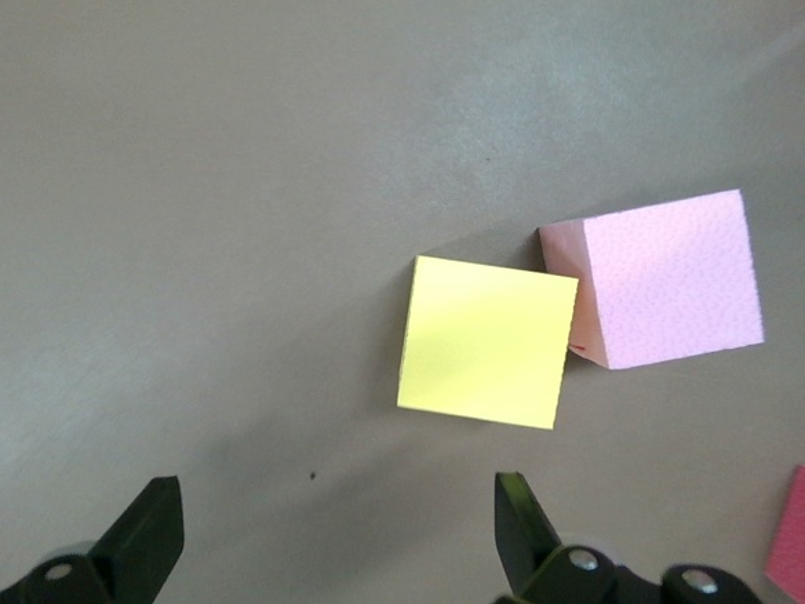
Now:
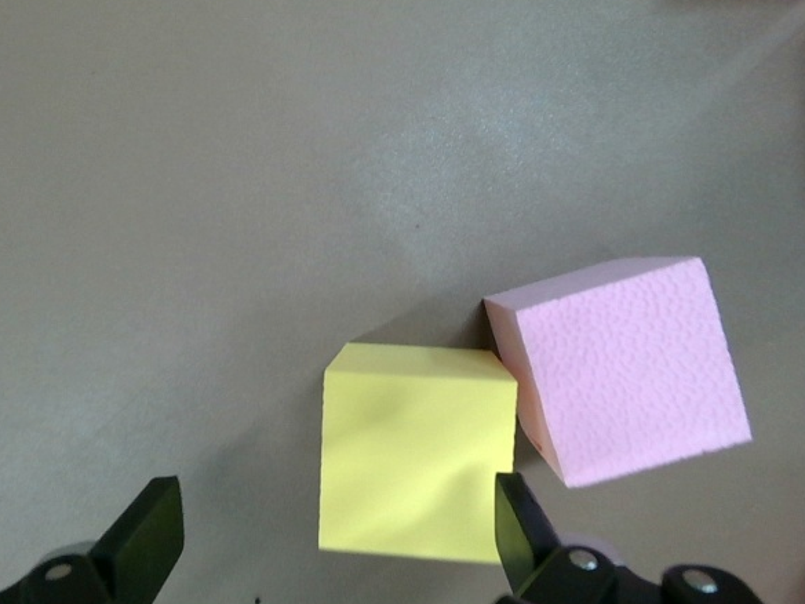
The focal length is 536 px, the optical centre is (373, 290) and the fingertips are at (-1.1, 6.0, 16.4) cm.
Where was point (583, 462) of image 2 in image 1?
[625, 349]
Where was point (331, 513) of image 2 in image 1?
[411, 377]
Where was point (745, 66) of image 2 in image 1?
[785, 47]
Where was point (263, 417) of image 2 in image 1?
[335, 312]
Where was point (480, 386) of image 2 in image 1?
[547, 280]
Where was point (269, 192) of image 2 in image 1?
[361, 116]
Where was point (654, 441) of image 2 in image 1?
[684, 337]
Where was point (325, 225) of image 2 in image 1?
[408, 150]
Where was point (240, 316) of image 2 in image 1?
[324, 223]
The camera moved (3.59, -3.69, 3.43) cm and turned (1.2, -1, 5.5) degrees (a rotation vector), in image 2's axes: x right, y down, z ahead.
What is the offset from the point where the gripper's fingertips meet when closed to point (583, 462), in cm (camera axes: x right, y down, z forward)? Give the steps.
In image 1: (625, 349)
Lens distortion: small
Corrected for the turn = (625, 349) rotated by (-1.2, 1, -5.5) degrees = (642, 336)
Shift in y = 336 − 462 = -126 px
Pixels from centre = 336 − 290 = 46 px
Depth = (focal length × move down − pixels from centre × move ahead) / shift = (536 × (-3.69) − 46 × 3.43) / (-126) = (-1977.84 − 157.78) / (-126) = -2135.62 / (-126) = 16.9 cm
Right of the camera = (x − centre x) × depth / focal length = (583 − 373) × 16.9 / 536 = 6.6 cm
Down from the camera = (y − centre y) × depth / focal length = (462 − 290) × 16.9 / 536 = 5.4 cm
From the fingertips = (right, down, depth) − fingertips = (6.6, 5.4, 16.9) − (-1.1, 6.0, 16.4) = (7.7, -0.6, 0.5) cm
Would closing now pinch that exact spot? no
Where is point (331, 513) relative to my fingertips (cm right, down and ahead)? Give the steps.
In image 1: (411, 377)
Lens distortion: small
Corrected for the turn = (411, 377) rotated by (-1.2, 1, -5.5) degrees = (429, 384)
Shift in y = 384 − 513 = -129 px
Pixels from centre = 384 − 290 = 94 px
Depth = (focal length × move down − pixels from centre × move ahead) / shift = (536 × (-3.69) − 94 × 3.43) / (-129) = (-1977.84 − 322.42) / (-129) = -2300.26 / (-129) = 17.8 cm
Right of the camera = (x − centre x) × depth / focal length = (331 − 373) × 17.8 / 536 = -1.4 cm
Down from the camera = (y − centre y) × depth / focal length = (513 − 290) × 17.8 / 536 = 7.4 cm
From the fingertips = (right, down, depth) − fingertips = (-1.4, 7.4, 17.8) − (-1.1, 6.0, 16.4) = (-0.3, 1.4, 1.4) cm
Would closing now pinch that exact spot? maybe
